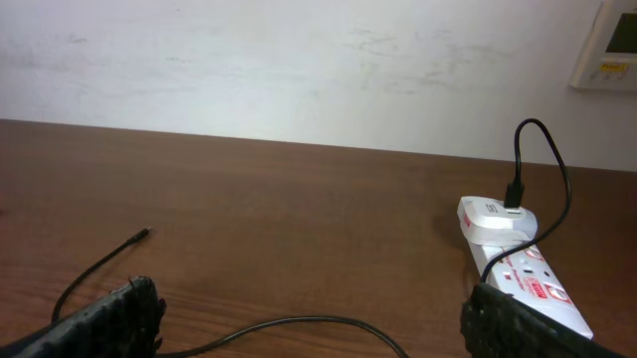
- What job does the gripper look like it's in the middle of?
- Handling a charging cable
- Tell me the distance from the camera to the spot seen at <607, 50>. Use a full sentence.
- The spot seen at <607, 50> has a depth from the camera of 48.2 cm.
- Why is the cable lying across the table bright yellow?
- The cable isn't yellow; it's black.
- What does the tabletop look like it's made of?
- Wood or wood-look material
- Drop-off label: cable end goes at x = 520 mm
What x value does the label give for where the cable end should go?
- 520 mm
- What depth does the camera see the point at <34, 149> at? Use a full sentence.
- The camera sees the point at <34, 149> at a depth of 58.0 cm.
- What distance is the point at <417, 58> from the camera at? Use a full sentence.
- From the viewpoint of this photo, the point at <417, 58> is 53.5 cm away.
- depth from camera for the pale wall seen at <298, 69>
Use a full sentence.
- The z-distance from the camera to the pale wall seen at <298, 69> is 57.0 cm.
